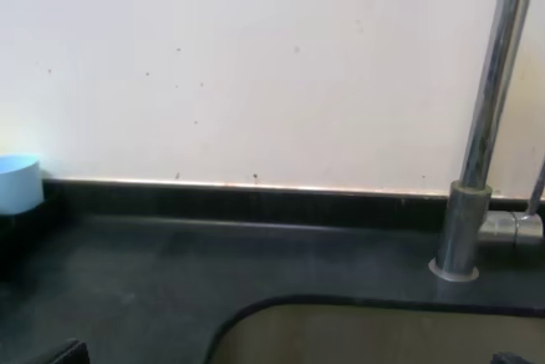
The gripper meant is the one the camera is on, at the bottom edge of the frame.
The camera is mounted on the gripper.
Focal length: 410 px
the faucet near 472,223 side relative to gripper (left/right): right
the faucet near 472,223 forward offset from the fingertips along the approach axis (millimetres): 273
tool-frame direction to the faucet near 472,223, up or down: down
